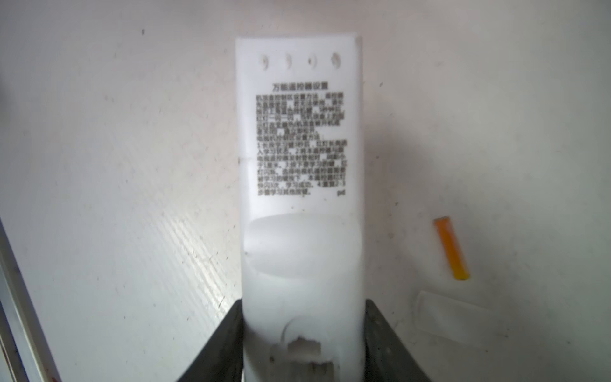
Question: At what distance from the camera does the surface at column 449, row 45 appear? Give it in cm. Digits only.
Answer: 20.7

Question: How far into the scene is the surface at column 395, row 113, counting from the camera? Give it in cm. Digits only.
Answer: 19.3

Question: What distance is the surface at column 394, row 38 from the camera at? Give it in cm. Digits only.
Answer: 21.0

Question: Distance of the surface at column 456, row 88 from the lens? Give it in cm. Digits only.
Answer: 19.7

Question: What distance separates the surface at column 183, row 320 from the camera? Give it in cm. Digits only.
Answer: 15.8

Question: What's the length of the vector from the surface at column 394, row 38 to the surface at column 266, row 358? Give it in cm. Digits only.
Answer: 25.6

